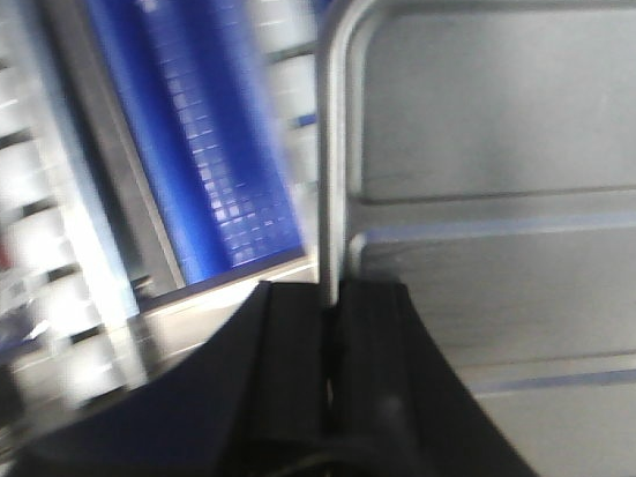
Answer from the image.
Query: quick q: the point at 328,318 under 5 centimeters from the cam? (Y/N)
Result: N.
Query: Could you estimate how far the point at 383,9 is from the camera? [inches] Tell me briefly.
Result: Looking through the camera, the point at 383,9 is about 4 inches away.
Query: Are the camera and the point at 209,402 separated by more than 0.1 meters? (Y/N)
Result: N.
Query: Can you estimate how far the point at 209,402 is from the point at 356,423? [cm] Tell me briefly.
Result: The point at 209,402 lies at a distance from the point at 356,423 of about 2 centimeters.
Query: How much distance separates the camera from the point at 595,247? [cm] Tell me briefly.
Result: In this image, the depth of the point at 595,247 is roughly 13 centimeters.
